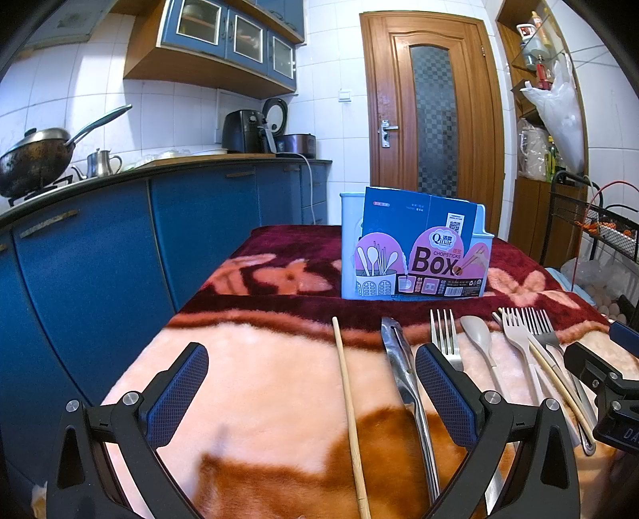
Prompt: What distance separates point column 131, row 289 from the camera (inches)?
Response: 19.3 inches

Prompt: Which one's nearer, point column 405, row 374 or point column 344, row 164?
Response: Point column 405, row 374

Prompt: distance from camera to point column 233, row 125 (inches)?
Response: 40.7 inches

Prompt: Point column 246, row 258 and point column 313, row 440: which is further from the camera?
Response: Point column 246, row 258

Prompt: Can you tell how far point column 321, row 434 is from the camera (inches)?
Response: 4.8 inches

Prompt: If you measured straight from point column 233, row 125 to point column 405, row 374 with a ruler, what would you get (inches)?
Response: 50.9 inches

